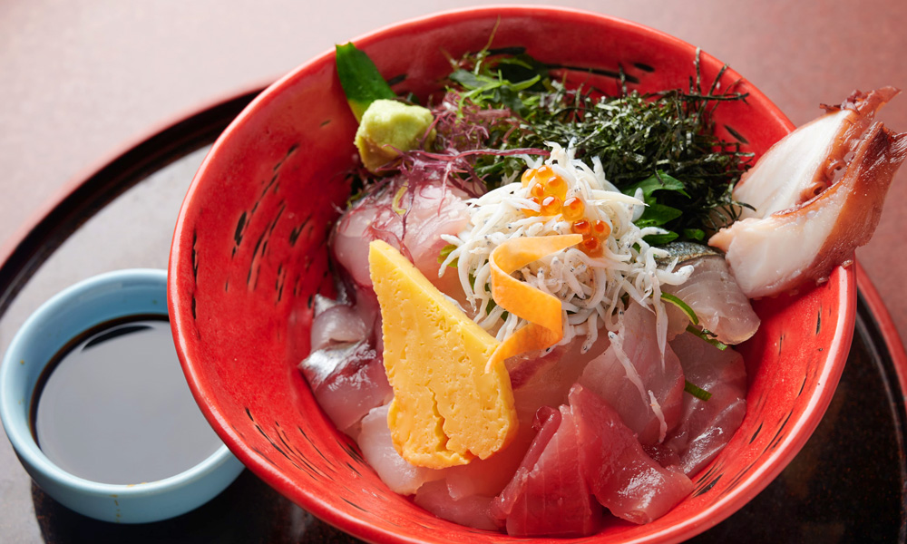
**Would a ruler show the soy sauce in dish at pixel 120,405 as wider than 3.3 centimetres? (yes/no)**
yes

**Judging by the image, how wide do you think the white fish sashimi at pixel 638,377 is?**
3.3 centimetres

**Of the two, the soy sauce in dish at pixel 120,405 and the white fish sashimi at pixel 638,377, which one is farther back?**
the soy sauce in dish

